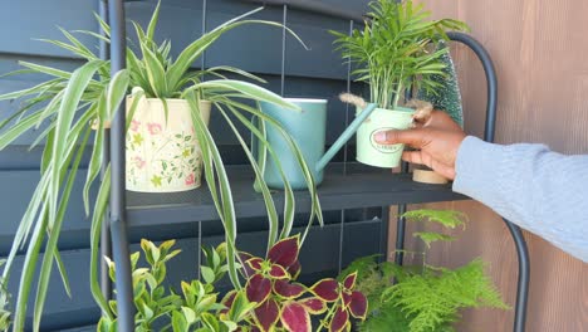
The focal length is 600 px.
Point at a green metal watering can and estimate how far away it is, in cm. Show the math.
Pixel: (304, 138)
Edge pixels: (264, 174), (375, 105)
Apparent size = √((375 − 264)² + (174 − 105)²) = 131 px
True size ≈ 20.2 cm
Distance from the camera = focal length × true size ÷ apparent size = 600 × 20.2 ÷ 131 = 92.5 cm
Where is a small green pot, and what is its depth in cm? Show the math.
Pixel: (380, 125)
Edge pixels: (368, 164), (397, 107)
Apparent size = √((397 − 368)² + (164 − 107)²) = 64 px
True size ≈ 10.6 cm
Distance from the camera = focal length × true size ÷ apparent size = 600 × 10.6 ÷ 64 = 99.4 cm
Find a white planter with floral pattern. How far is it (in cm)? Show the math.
Pixel: (163, 147)
Edge pixels: (160, 191), (167, 99)
Apparent size = √((167 − 160)² + (191 − 99)²) = 92 px
True size ≈ 12.8 cm
Distance from the camera = focal length × true size ÷ apparent size = 600 × 12.8 ÷ 92 = 83.5 cm
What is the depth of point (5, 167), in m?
1.14
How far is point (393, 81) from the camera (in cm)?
103.5
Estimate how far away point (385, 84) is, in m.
1.02
